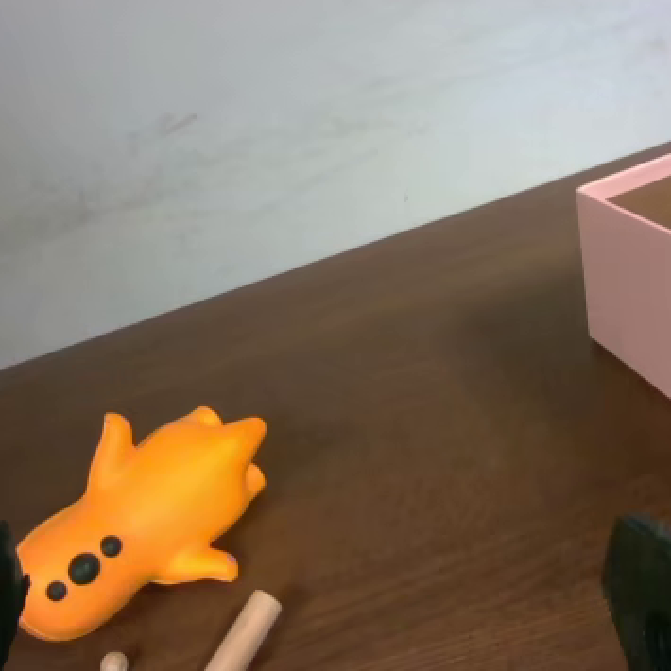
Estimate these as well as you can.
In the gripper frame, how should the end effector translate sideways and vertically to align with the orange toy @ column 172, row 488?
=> left by 2.9 inches / down by 5.3 inches
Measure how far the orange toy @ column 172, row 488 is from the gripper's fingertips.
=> ~9.1 inches
